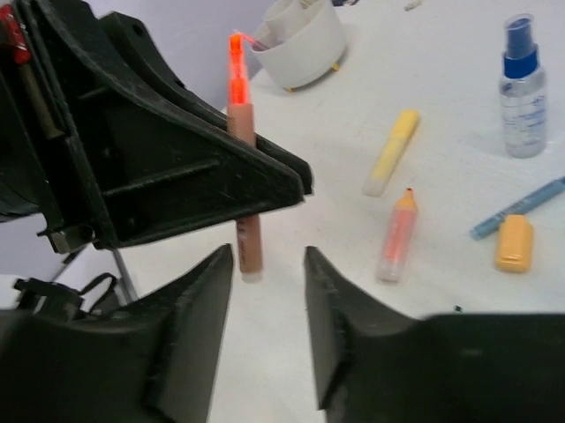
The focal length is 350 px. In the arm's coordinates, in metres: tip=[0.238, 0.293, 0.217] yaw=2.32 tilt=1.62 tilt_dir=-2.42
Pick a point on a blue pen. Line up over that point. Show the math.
Blue pen: pixel (548, 191)
Where the gripper would land: (403, 380)
Gap right in the picture ≈ 0.156 m
Gap up in the picture ≈ 0.121 m
Picture right, in the arm's axes = (cos(yaw), sin(yaw)) = (cos(2.32), sin(2.32)) = (-0.681, 0.732)
Picture up, in the arm's axes = (-sin(yaw), cos(yaw)) = (-0.732, -0.681)
Move = gap right × picture right + gap up × picture up = 0.156 × (-0.681, 0.732) + 0.121 × (-0.732, -0.681) = (-0.195, 0.032) m
New position = tip + move = (0.238, 0.293) + (-0.195, 0.032) = (0.043, 0.325) m
Length of the move = √((-0.195)² + 0.032²) = 0.198 m
Already lined up (within 0.02 m)? 0.198 ≥ 0.02, so no
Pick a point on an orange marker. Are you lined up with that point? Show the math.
Orange marker: pixel (404, 213)
Where the gripper would land: (403, 380)
Gap right in the picture ≈ 0.041 m
Gap up in the picture ≈ 0.146 m
Picture right, in the arm's axes = (cos(yaw), sin(yaw)) = (cos(2.32), sin(2.32)) = (-0.681, 0.732)
Picture up, in the arm's axes = (-sin(yaw), cos(yaw)) = (-0.732, -0.681)
Move = gap right × picture right + gap up × picture up = 0.041 × (-0.681, 0.732) + 0.146 × (-0.732, -0.681) = (-0.135, -0.069) m
New position = tip + move = (0.238, 0.293) + (-0.135, -0.069) = (0.103, 0.224) m
Length of the move = √((-0.135)² + (-0.069)²) = 0.152 m
Lined up (within 0.02 m)? 0.152 ≥ 0.02, so no
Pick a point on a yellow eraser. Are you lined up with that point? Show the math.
Yellow eraser: pixel (515, 248)
Where the gripper would land: (403, 380)
Gap right in the picture ≈ 0.112 m
Gap up in the picture ≈ 0.075 m
Picture right, in the arm's axes = (cos(yaw), sin(yaw)) = (cos(2.32), sin(2.32)) = (-0.681, 0.732)
Picture up, in the arm's axes = (-sin(yaw), cos(yaw)) = (-0.732, -0.681)
Move = gap right × picture right + gap up × picture up = 0.112 × (-0.681, 0.732) + 0.075 × (-0.732, -0.681) = (-0.131, 0.031) m
New position = tip + move = (0.238, 0.293) + (-0.131, 0.031) = (0.107, 0.324) m
Length of the move = √((-0.131)² + 0.031²) = 0.135 m
Lined up (within 0.02 m)? 0.135 ≥ 0.02, so no
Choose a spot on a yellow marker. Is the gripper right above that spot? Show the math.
Yellow marker: pixel (407, 122)
Where the gripper would land: (403, 380)
Gap right in the picture ≈ 0.077 m
Gap up in the picture ≈ 0.266 m
Picture right, in the arm's axes = (cos(yaw), sin(yaw)) = (cos(2.32), sin(2.32)) = (-0.681, 0.732)
Picture up, in the arm's axes = (-sin(yaw), cos(yaw)) = (-0.732, -0.681)
Move = gap right × picture right + gap up × picture up = 0.077 × (-0.681, 0.732) + 0.266 × (-0.732, -0.681) = (-0.247, -0.125) m
New position = tip + move = (0.238, 0.293) + (-0.247, -0.125) = (-0.009, 0.168) m
Length of the move = √((-0.247)² + (-0.125)²) = 0.277 m
Lined up (within 0.02 m)? 0.277 ≥ 0.02, so no
